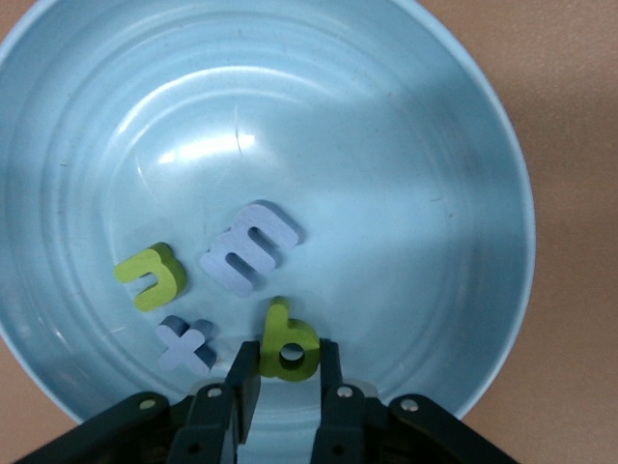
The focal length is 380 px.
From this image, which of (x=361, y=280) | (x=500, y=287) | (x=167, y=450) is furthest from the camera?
(x=361, y=280)

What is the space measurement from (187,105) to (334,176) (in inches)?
2.35

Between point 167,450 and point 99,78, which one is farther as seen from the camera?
point 99,78

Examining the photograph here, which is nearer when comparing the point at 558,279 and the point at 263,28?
the point at 263,28

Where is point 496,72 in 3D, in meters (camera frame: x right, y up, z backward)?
(0.064, 0.056, -0.128)

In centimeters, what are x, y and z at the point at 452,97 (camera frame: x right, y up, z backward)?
(4.2, 4.2, -11.3)

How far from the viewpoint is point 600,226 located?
139 mm

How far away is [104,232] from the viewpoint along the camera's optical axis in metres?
0.154

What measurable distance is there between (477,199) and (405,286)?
0.141 feet

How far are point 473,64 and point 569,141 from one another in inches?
2.25

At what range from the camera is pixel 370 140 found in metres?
0.133

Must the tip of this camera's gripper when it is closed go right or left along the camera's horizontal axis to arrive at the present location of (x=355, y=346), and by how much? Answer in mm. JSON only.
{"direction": "right", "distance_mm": 29}

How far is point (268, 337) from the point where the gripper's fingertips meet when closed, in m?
0.028

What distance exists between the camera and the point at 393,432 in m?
0.106

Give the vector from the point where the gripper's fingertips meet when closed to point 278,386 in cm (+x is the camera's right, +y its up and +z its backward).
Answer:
(-0.5, -0.4, -0.2)

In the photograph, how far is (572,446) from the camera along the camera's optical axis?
167mm

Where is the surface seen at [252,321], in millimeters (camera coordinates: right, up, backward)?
(-25, -36, -159)

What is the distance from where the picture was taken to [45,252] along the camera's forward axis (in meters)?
0.153

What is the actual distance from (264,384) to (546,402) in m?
0.124

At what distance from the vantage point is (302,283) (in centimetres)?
15.2

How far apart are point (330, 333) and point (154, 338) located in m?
0.078

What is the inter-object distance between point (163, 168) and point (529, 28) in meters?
0.138

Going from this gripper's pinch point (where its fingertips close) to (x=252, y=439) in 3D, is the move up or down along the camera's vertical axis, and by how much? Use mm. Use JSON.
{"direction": "down", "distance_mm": 29}

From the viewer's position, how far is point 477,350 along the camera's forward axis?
134mm

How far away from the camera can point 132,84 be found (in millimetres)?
134

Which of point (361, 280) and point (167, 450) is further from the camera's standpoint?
point (361, 280)

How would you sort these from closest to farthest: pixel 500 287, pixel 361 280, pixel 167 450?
pixel 167 450 < pixel 500 287 < pixel 361 280
